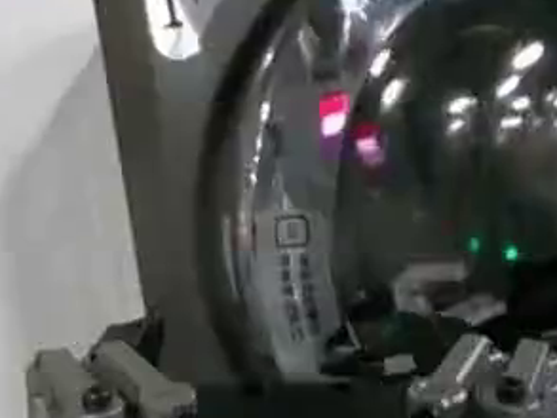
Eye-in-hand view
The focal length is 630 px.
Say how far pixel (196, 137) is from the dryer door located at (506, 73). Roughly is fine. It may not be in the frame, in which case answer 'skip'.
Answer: 27 centimetres
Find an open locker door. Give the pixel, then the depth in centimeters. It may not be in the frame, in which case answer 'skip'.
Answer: skip
